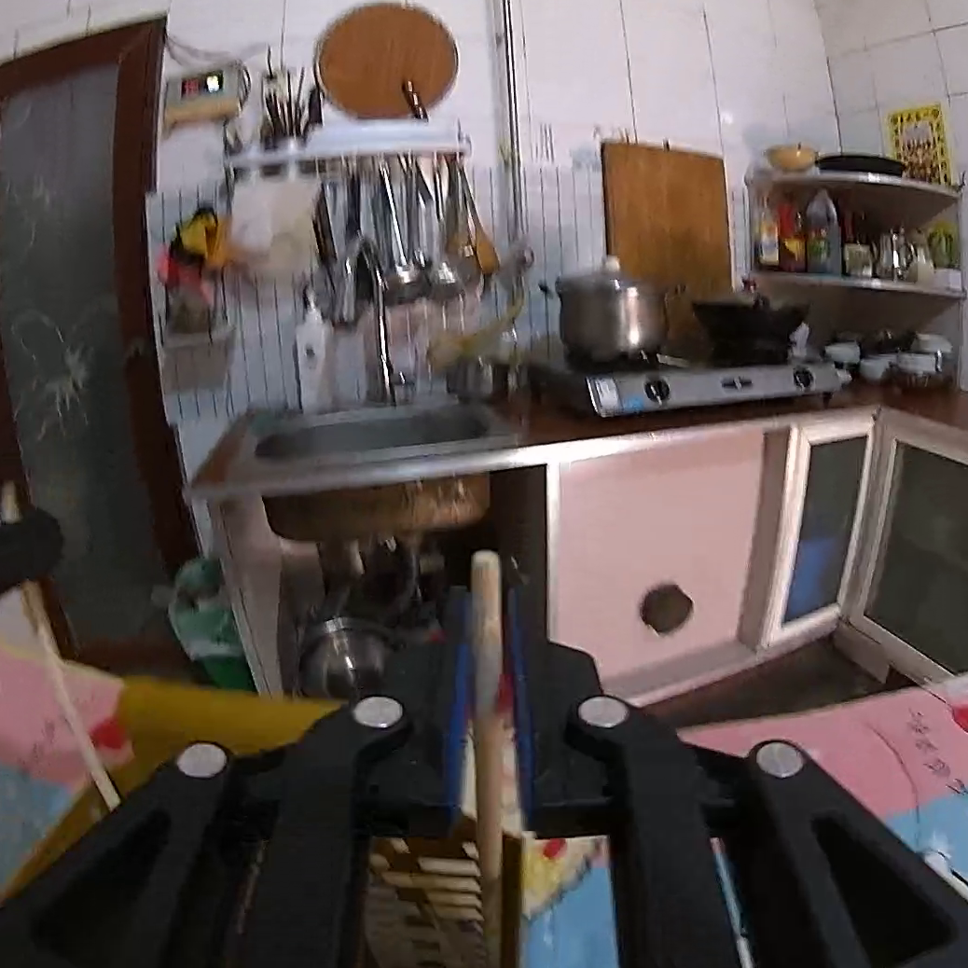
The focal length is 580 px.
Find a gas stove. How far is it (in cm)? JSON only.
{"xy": [698, 385], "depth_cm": 111.4}
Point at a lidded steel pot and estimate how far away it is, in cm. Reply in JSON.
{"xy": [610, 311], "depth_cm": 115.3}
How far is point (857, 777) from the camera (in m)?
0.237
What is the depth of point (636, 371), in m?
1.132
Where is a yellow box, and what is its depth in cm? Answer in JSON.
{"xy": [447, 893], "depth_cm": 14.0}
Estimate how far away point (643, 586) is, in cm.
120.6
